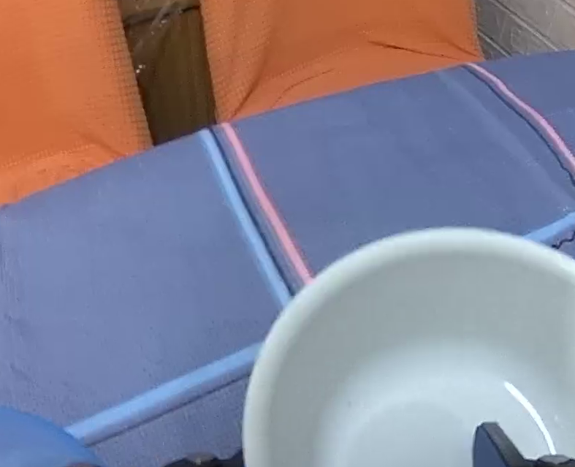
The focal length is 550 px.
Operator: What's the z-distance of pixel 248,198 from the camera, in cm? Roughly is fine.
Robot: Around 22 centimeters
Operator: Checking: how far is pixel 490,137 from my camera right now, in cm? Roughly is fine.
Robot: Around 24 centimeters
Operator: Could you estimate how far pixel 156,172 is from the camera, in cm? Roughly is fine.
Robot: Around 23 centimeters
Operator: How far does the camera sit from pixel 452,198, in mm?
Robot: Around 217 millimeters
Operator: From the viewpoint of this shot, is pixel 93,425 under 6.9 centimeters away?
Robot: No
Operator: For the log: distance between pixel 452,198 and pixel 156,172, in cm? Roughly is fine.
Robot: Around 13 centimeters
